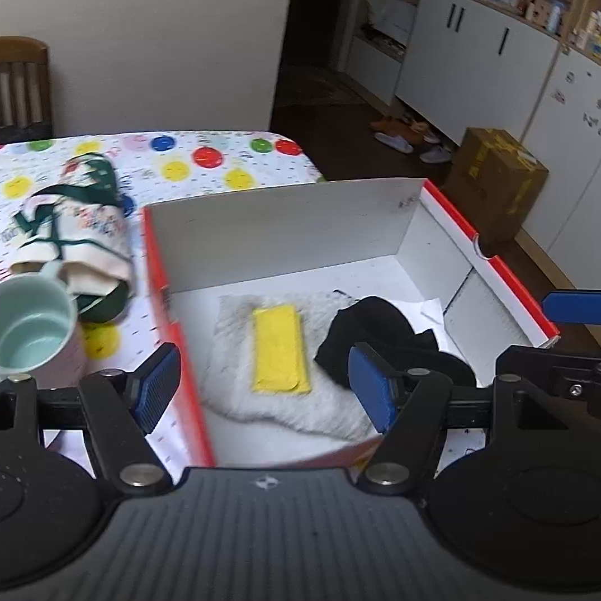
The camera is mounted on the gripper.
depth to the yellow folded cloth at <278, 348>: 32.8 cm
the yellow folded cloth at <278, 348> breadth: 4.2 cm
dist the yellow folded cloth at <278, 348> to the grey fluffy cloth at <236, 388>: 4.7 cm
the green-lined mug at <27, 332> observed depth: 30.2 cm
